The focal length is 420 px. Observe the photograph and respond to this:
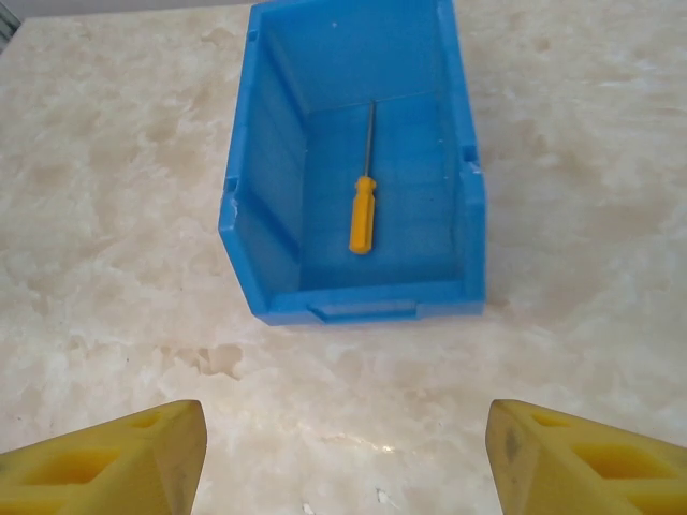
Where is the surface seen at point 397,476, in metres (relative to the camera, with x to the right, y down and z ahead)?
(0.036, 0.141, 0.276)

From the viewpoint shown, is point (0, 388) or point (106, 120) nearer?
point (0, 388)

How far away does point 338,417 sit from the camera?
300mm

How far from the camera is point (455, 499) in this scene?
0.863 feet

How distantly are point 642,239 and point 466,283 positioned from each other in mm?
153

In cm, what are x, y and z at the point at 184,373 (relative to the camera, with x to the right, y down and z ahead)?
(-13.0, 9.1, 34.1)

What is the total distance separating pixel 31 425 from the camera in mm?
354

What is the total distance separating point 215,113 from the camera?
45.8cm

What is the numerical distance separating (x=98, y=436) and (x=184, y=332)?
0.984 feet

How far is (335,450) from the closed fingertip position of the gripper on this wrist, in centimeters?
22.0

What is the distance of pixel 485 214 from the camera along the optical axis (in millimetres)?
222

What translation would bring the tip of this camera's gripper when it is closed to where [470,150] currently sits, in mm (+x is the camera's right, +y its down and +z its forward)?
(69, -97, 139)

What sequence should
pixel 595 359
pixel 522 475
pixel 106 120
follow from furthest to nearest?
pixel 106 120 > pixel 595 359 > pixel 522 475

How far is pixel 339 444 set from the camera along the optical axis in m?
0.29

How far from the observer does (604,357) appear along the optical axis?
275mm

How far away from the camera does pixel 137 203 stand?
430 millimetres

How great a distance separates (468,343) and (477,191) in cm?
12.4

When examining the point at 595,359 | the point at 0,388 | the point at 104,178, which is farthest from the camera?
the point at 104,178

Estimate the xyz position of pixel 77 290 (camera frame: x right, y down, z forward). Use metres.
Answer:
(-0.256, 0.027, 0.403)

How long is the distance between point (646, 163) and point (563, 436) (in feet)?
1.09

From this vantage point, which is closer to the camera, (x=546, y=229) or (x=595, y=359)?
(x=595, y=359)

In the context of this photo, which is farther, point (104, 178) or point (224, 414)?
point (104, 178)

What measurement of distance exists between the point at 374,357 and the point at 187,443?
0.24 meters

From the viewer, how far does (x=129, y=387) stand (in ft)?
1.14

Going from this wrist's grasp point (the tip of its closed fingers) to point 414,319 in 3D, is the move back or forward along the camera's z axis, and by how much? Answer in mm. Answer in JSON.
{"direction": "forward", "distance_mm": 195}

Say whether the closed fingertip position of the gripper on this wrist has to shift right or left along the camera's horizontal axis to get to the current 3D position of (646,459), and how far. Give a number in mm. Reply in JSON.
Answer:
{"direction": "right", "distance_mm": 48}

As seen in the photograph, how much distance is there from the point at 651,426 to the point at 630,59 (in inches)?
11.94
